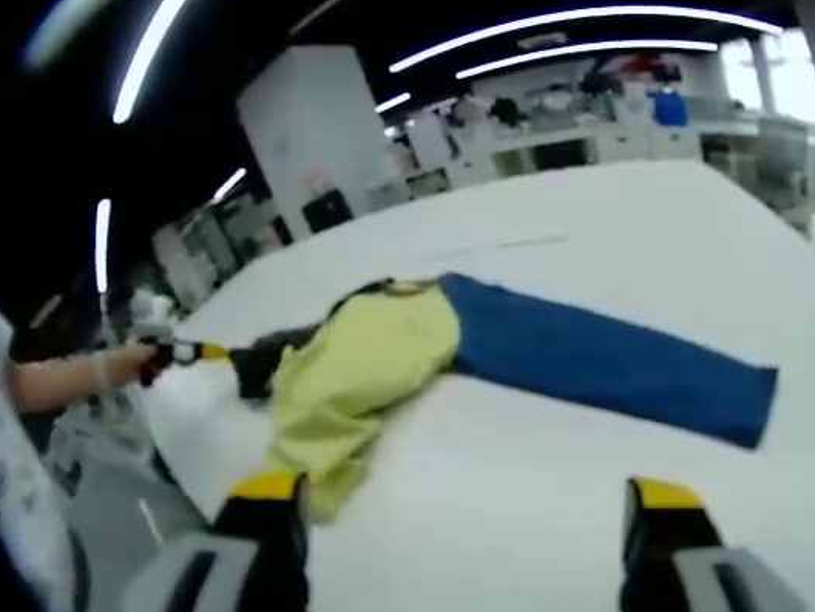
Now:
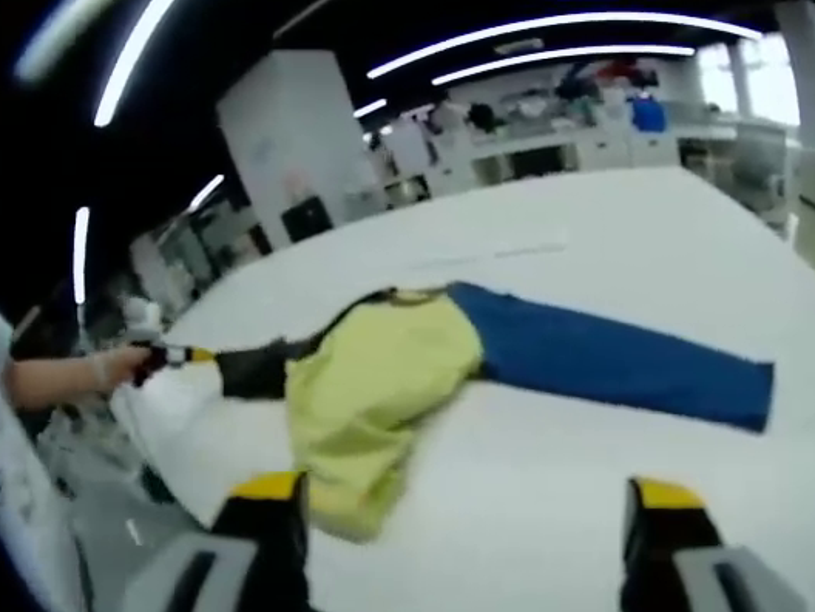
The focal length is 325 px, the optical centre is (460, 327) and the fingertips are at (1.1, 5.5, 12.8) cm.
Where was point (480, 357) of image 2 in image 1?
[455, 350]
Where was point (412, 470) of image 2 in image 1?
[377, 458]
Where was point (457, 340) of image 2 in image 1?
[439, 332]
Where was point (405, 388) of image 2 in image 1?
[378, 378]
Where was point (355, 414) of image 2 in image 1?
[322, 400]
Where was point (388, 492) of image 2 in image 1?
[347, 478]
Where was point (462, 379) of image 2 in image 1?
[434, 371]
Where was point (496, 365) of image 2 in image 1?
[472, 359]
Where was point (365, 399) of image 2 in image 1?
[336, 386]
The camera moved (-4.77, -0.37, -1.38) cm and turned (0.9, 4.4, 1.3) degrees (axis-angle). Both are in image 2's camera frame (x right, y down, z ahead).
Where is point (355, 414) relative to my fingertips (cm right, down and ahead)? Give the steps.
Same point in image 1: (322, 400)
Lens distortion: too large to triangulate
Estimated depth ≈ 27.0 cm
Right of the camera ≈ -9.3 cm
Down from the camera ≈ 7.8 cm
Offset = (right, down, depth) - fingertips = (-9.3, 7.8, 27.0) - (1.1, 5.5, 12.8) = (-10.4, 2.3, 14.2) cm
If I closed now, would that point be between the fingertips? no
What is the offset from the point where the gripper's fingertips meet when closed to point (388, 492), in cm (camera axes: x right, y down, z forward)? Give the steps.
Same point in image 1: (347, 478)
Lens distortion: too large to triangulate
Estimated depth ≈ 24.7 cm
Right of the camera ≈ -6.2 cm
Down from the camera ≈ 14.1 cm
Offset = (right, down, depth) - fingertips = (-6.2, 14.1, 24.7) - (1.1, 5.5, 12.8) = (-7.3, 8.6, 11.9) cm
If I closed now, would that point be between the fingertips? no
